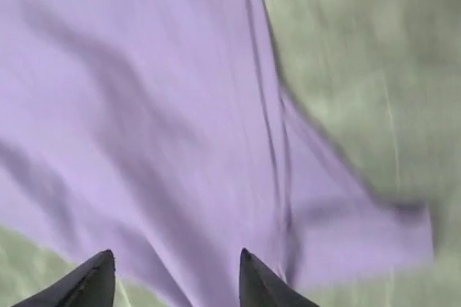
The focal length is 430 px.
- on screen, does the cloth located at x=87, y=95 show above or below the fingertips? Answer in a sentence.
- In the frame, the cloth located at x=87, y=95 is above the fingertips.
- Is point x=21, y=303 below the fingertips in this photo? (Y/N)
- Y.
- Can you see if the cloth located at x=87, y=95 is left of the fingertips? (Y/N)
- Y.
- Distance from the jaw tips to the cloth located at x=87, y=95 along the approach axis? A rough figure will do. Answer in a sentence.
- Only counting the approach direction, the cloth located at x=87, y=95 is forward of the fingertip plane by 15cm.
